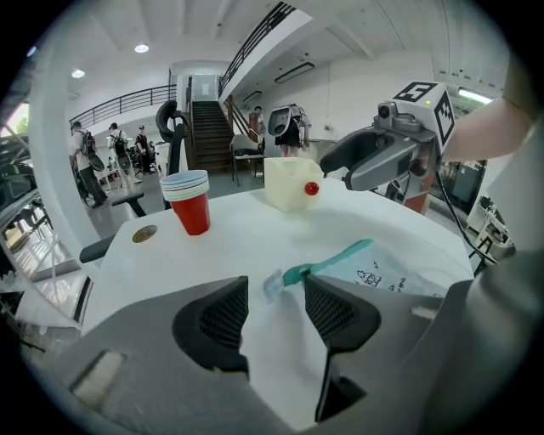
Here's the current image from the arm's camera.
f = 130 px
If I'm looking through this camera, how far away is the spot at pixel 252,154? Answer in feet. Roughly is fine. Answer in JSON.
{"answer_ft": 6}
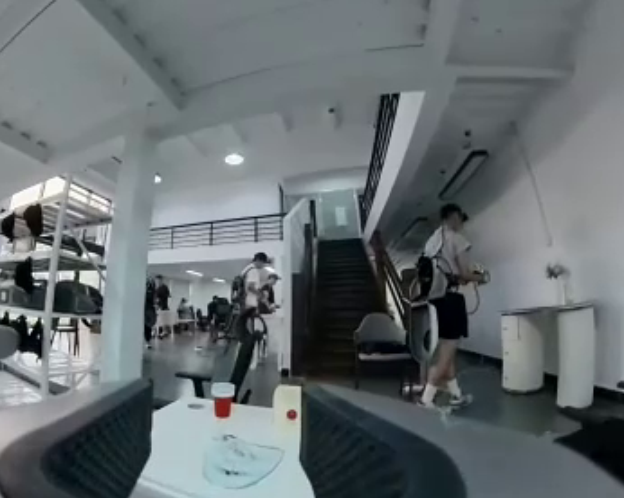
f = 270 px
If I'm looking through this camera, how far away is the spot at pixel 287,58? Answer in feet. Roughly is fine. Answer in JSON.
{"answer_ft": 6}
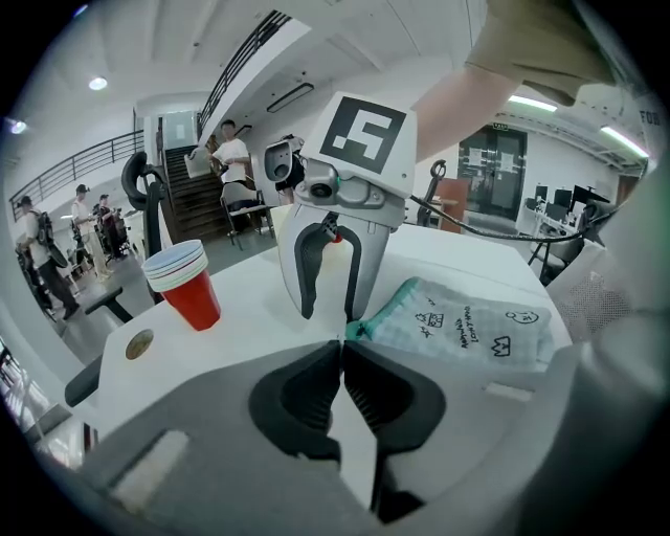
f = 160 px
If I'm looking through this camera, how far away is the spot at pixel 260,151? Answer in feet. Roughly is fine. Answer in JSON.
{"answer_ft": 10}
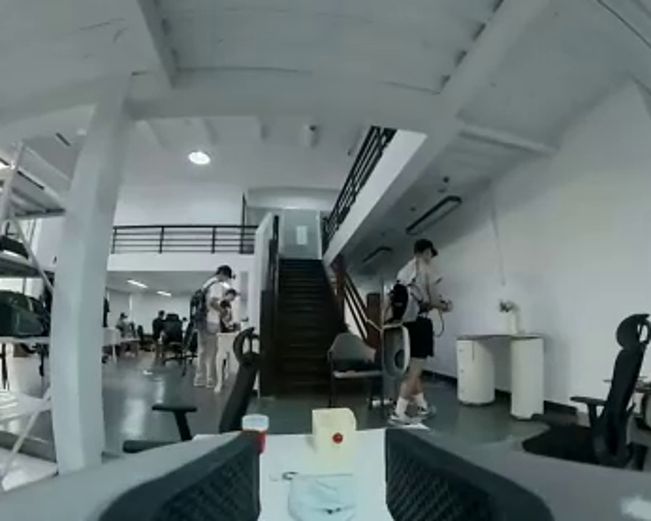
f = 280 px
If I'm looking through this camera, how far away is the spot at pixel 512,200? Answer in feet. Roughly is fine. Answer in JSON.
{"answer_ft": 9}
